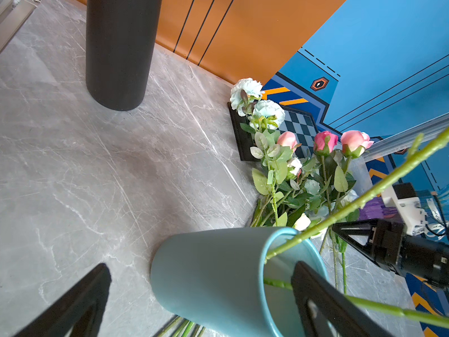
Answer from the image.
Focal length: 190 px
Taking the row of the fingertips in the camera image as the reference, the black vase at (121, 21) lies above it.
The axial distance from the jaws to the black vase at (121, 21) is 21 cm.
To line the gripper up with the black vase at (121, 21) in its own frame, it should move 10 cm to the left and 13 cm up.
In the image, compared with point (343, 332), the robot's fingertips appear higher.
